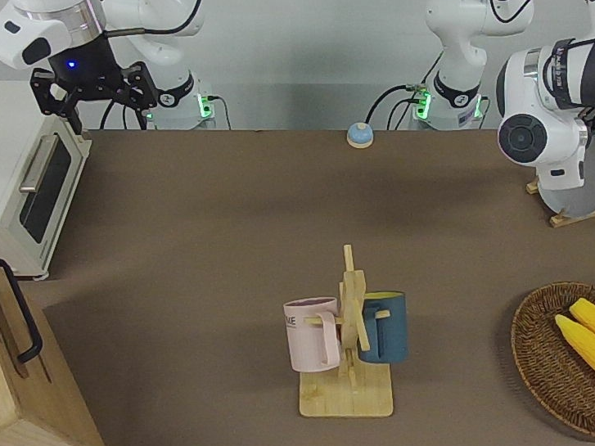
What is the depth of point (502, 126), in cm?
74.1
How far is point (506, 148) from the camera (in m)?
0.745
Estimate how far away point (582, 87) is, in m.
0.694
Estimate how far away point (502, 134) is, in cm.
74.3
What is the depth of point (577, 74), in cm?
69.2
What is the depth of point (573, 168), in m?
0.820
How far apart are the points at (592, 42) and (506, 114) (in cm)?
14.2
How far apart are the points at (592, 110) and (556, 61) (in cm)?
23.7
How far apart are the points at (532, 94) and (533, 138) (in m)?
0.068
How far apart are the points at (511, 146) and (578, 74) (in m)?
0.127
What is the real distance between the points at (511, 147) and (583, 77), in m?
0.129
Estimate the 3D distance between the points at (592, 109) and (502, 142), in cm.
27.0
